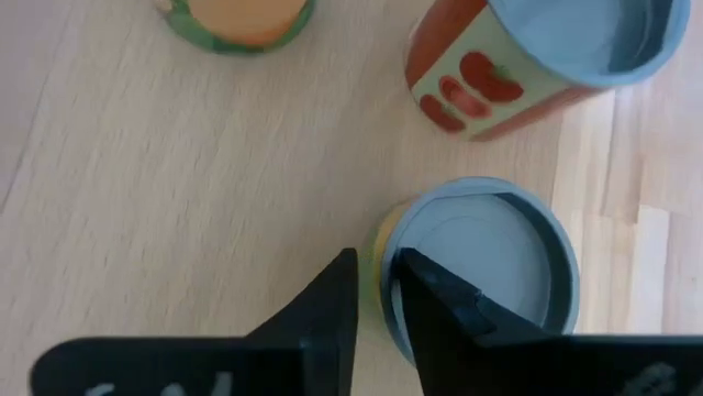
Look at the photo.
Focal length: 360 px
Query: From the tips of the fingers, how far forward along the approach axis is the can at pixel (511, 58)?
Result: 0.009 meters
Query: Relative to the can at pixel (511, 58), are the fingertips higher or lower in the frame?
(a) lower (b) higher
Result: a
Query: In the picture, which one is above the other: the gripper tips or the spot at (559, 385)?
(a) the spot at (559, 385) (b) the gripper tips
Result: b
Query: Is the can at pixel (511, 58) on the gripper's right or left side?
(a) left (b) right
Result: b
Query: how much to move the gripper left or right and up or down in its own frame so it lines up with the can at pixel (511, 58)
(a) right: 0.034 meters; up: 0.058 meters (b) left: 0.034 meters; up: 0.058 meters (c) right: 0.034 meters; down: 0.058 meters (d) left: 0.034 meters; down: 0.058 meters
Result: a
